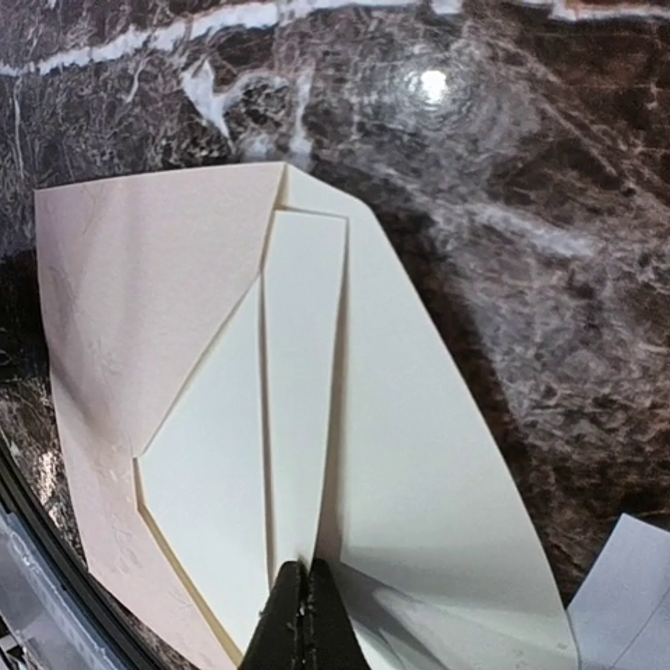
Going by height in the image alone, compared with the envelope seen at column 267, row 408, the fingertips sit lower.
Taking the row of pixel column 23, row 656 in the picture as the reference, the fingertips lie above it.
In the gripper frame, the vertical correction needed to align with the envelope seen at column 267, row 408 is 3.6 cm up.
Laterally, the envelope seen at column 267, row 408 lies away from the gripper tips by 0.7 cm to the left.
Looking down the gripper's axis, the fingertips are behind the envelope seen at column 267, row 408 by 1.4 cm.
